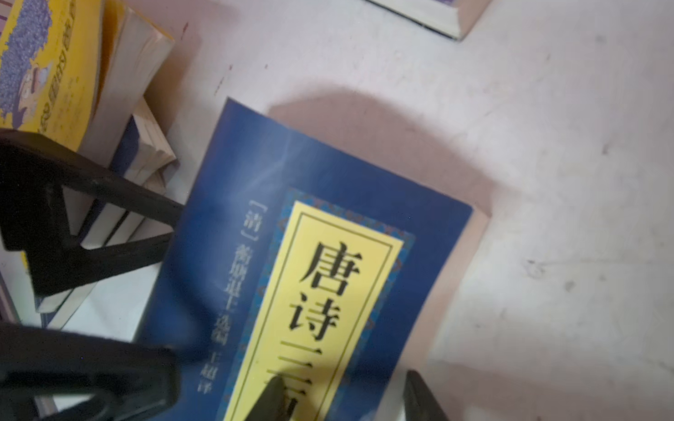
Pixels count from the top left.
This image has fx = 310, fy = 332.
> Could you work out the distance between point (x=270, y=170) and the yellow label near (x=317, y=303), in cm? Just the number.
4.0
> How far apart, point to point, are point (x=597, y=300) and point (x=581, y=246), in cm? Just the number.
1.3
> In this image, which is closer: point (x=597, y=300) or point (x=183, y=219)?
point (x=597, y=300)
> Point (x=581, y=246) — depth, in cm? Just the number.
8.0
